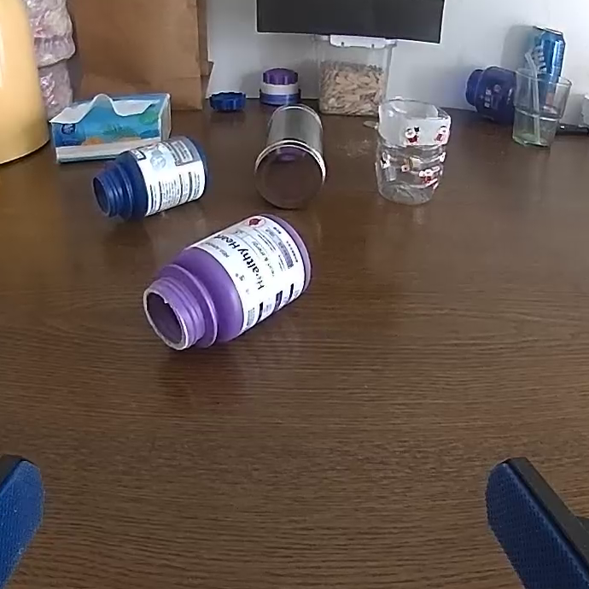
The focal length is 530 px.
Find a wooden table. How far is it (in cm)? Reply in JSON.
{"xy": [352, 412], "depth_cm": 29.1}
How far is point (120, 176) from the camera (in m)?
0.429
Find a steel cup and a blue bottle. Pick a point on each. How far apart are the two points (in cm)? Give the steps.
Steel cup: at (291, 158), depth ≈ 45.2 cm
Blue bottle: at (153, 179), depth ≈ 43.5 cm
Gap across the image ≈ 12.1 cm
Depth gap = 45.2 − 43.5 = 1.7 cm
Total distance = √(gap across the image² + depth gap²) = √(12.1² + 1.7²) = 12.2 cm
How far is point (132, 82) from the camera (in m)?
0.732
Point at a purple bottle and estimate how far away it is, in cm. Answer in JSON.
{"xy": [231, 281], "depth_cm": 30.1}
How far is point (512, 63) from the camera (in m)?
0.733
